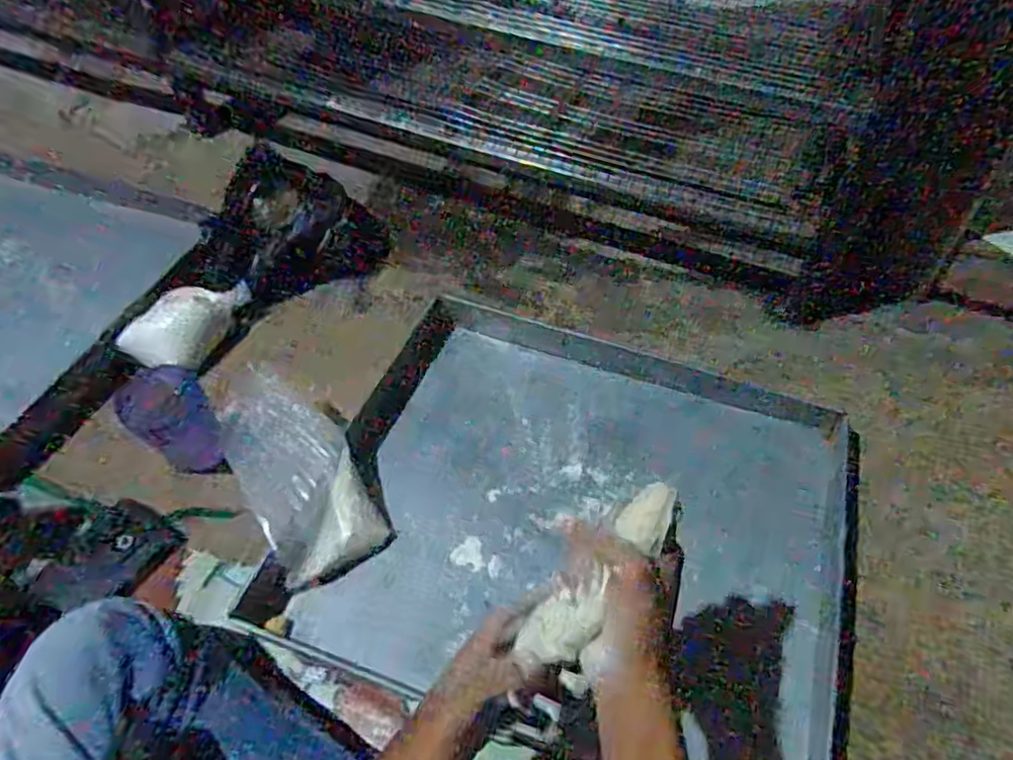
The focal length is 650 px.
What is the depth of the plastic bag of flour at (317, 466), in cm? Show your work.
Endpoints: (247, 367), (347, 572)
Physical size ≈ 23.7 cm
Apparent size = √((347 − 247)² + (572 − 367)²) = 228 px
Distance from the camera = focal length × physical size / apparent size = 650 × 23.7 / 228 = 67.6 cm
